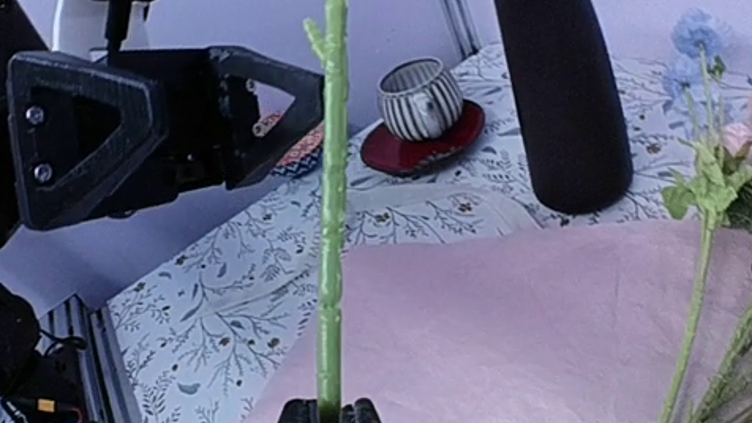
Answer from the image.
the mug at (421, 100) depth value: 58.4cm
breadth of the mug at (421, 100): 9.7cm
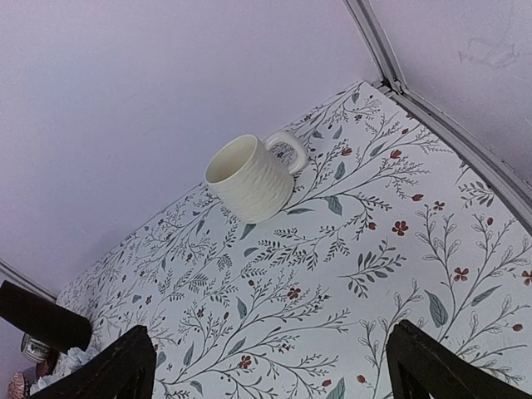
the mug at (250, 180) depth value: 34.1cm
